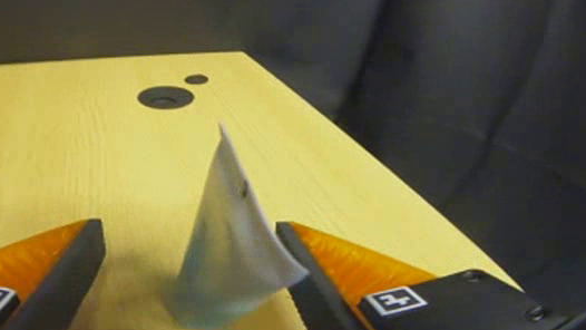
The camera is separated from the spot at pixel (465, 103) by 57 cm.
The spot at pixel (360, 289) and the spot at pixel (465, 103) are 59 cm apart.
In this image, the depth of the spot at pixel (360, 289) is roughly 10 cm.
The distance separating the spot at pixel (313, 59) and the spot at pixel (143, 54) is roughly 32 cm.
